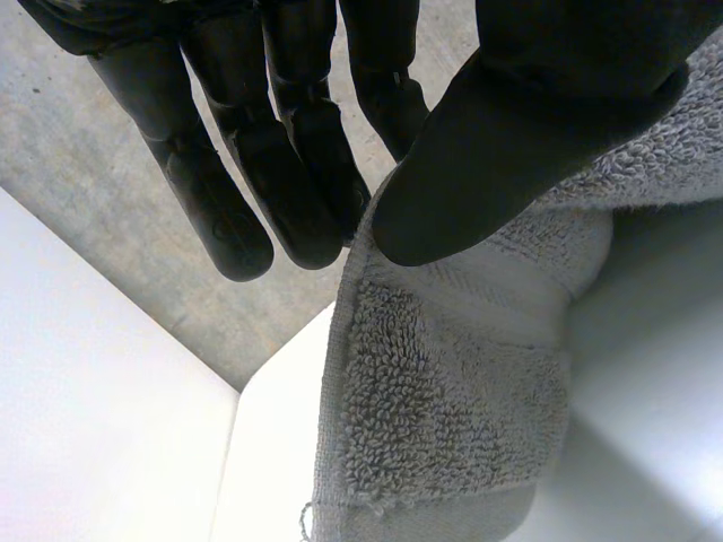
I want to know how far the spot at (224, 523) is from the camera. (Unit: centimetres) Round it. Digits only. -> 42
camera to the spot at (425, 79) distance pls
(Unit: centimetres) Round it. Digits only. -> 63
So is the spot at (258, 381) further from the camera than 30 centimeters, would you say? -> Yes
Camera-to-spot at (310, 346) range? (Unit: centimetres) Round it. Digits only. -> 61
Compute the norm of the vector from the spot at (258, 381) to the spot at (241, 361). (Unit: centimetres) Round it. Digits only. -> 6
Say which is more distant from the camera: the spot at (241, 361) or the spot at (95, 285). -> spot at (241, 361)
